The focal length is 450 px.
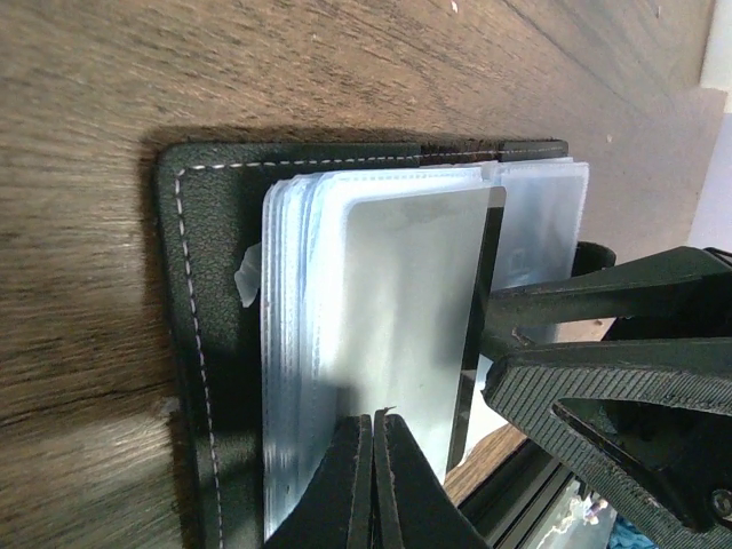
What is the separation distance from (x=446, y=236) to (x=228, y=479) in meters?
0.065

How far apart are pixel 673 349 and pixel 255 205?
95 mm

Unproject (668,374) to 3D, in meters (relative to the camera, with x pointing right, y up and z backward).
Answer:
(0.064, -0.021, -0.095)

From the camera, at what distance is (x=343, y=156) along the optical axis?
0.085 meters

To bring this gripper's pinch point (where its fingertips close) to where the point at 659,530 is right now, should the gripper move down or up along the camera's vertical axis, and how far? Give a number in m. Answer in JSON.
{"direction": "down", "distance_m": 0.028}

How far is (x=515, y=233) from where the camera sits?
5.05 inches

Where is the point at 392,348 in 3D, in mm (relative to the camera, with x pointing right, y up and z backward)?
(5, -15, -96)

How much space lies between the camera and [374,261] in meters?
0.083

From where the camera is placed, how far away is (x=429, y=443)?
0.122 meters

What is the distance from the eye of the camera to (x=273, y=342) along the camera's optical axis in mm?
76

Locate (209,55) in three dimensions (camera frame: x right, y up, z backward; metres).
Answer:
(-0.023, 0.032, -0.064)

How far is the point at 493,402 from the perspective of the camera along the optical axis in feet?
0.352

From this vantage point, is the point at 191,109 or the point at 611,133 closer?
the point at 191,109

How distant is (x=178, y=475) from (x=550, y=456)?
0.912 feet

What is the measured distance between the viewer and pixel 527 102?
143 millimetres

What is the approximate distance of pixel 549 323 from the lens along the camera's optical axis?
0.130 m

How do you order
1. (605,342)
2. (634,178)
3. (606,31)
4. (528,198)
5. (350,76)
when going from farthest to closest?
(634,178) → (606,31) → (528,198) → (605,342) → (350,76)

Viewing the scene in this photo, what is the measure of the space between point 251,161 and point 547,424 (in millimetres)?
89

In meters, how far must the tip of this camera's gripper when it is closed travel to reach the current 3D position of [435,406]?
0.028

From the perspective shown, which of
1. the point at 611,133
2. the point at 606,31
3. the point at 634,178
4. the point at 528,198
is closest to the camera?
the point at 528,198

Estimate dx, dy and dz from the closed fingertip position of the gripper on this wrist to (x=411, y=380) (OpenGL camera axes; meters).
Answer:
(0.009, 0.011, -0.011)

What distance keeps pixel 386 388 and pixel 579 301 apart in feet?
0.215

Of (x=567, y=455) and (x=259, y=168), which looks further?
(x=567, y=455)

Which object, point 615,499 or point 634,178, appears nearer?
point 615,499

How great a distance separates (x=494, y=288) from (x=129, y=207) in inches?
3.77

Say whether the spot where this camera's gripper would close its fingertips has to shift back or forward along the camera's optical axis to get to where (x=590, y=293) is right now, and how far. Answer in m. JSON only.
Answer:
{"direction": "forward", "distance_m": 0.031}

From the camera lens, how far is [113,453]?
0.067m
